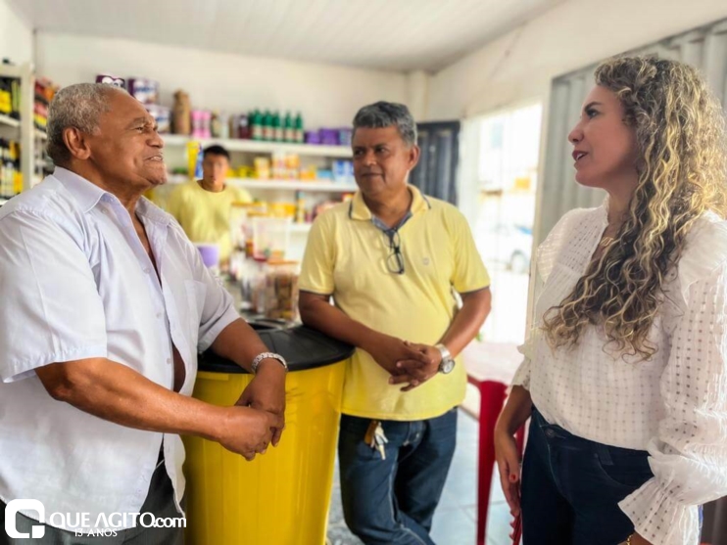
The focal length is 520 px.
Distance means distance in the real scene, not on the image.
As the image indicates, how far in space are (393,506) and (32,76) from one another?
8.85 feet

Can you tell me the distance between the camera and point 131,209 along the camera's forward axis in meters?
1.10

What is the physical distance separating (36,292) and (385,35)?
11.7 ft

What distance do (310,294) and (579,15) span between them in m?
2.30

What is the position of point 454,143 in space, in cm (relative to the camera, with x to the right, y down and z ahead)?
(76, -108, 431)

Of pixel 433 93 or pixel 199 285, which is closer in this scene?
pixel 199 285

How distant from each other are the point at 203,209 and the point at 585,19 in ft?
7.50

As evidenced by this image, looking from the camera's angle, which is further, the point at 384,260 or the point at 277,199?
the point at 277,199

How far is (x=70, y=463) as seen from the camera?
923 mm

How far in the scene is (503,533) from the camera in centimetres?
213

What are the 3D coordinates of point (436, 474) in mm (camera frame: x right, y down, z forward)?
(223, 617, 1581)

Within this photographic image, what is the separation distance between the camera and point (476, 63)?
404 cm

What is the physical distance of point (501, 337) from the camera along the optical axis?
2344 mm

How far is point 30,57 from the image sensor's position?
3779 mm

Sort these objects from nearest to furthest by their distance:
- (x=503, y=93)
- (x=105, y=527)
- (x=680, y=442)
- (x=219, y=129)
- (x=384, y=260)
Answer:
(x=680, y=442) < (x=105, y=527) < (x=384, y=260) < (x=503, y=93) < (x=219, y=129)

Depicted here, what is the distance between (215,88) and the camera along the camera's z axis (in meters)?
4.38

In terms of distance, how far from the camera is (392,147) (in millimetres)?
1467

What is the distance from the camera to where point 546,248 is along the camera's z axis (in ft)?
3.85

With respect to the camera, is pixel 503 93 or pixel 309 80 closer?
pixel 503 93

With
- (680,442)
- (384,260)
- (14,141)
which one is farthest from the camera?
(14,141)

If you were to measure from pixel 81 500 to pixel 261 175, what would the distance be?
368 centimetres

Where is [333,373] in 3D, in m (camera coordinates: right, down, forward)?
(-0.08, 0.26, 1.33)

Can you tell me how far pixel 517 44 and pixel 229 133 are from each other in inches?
94.0
